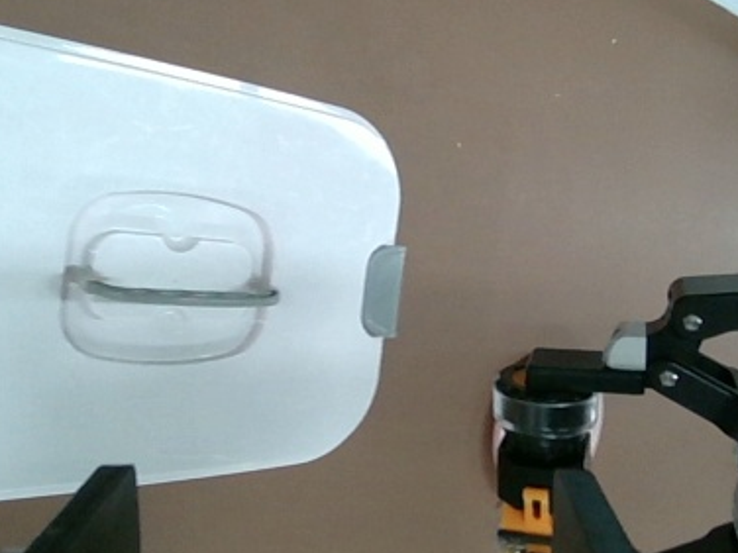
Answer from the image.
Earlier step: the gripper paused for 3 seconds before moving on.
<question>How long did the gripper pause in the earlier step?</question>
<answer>3 seconds</answer>
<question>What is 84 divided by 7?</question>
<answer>12</answer>
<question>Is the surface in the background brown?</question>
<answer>Yes, it is brown.</answer>
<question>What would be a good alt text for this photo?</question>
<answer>A robot's wrist view of a brown surface with a pale container lid and black mechanical parts.</answer>
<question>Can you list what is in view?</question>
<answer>There is a white lid-like object with a handle and a grey clip, a black jointed arm, a round clear-rimmed object, an orange part and dark gripper fingers.</answer>
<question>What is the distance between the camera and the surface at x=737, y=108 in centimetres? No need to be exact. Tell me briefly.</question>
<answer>The scene depth at the surface at x=737, y=108 is 107 centimetres.</answer>
